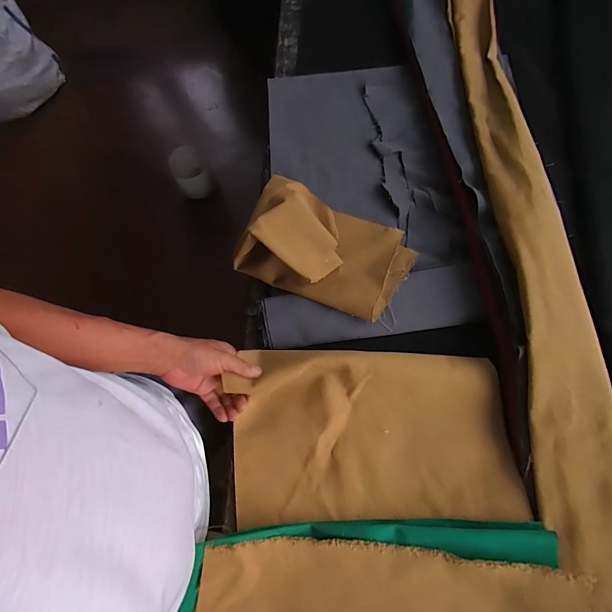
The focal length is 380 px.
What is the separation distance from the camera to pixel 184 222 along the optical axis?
72.00 inches

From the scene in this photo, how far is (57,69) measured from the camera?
199.2 cm

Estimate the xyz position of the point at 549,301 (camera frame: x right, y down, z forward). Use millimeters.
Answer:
(320, -6, 501)

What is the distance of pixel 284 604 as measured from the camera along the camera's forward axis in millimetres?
473

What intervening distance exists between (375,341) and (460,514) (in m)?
0.250

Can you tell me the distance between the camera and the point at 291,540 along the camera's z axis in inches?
19.01

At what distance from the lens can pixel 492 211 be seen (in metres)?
0.567

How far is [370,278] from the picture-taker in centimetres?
56.6

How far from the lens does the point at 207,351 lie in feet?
1.558

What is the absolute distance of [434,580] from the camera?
1.538ft

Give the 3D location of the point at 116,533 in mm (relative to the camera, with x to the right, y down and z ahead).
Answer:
(-130, 156, 263)

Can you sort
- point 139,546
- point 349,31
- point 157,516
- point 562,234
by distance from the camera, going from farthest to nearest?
point 349,31 > point 562,234 > point 157,516 > point 139,546

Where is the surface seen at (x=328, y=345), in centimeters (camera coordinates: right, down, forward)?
(3.3, 5.8, 56.1)

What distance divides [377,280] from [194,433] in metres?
0.341

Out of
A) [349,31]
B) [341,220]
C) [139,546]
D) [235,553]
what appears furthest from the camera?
[349,31]

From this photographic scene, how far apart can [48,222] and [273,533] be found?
6.053 ft

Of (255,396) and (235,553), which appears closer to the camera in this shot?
(235,553)

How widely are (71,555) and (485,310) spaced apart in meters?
0.526

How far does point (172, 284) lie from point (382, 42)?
1620 mm

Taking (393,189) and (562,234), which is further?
(393,189)

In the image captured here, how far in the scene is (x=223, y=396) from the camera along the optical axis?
1.733 ft

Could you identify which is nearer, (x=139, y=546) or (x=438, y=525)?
(x=139, y=546)

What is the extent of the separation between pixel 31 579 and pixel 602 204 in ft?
2.729
